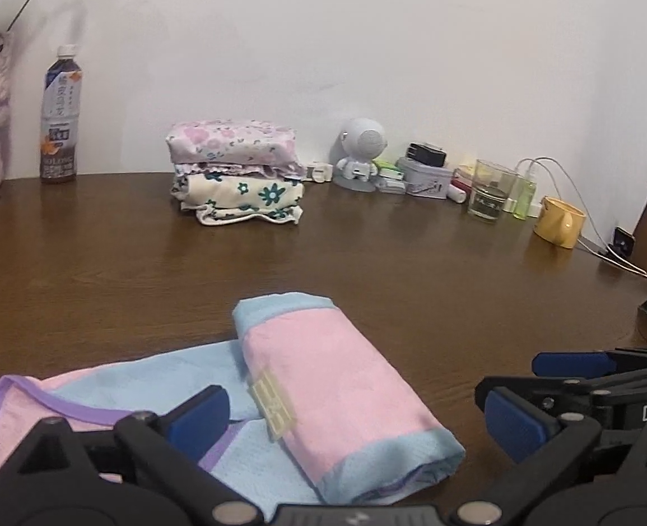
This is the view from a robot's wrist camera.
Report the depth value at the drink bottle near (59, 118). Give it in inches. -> 19.8 inches, roughly.
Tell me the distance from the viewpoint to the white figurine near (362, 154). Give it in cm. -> The white figurine near (362, 154) sits about 75.1 centimeters away.
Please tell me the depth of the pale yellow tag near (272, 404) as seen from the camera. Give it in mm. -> Its depth is about 227 millimeters.
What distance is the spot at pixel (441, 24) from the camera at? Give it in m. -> Approximately 0.741 meters.
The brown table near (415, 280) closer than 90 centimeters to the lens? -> Yes
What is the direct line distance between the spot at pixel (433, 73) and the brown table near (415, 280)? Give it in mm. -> Around 545 millimeters.
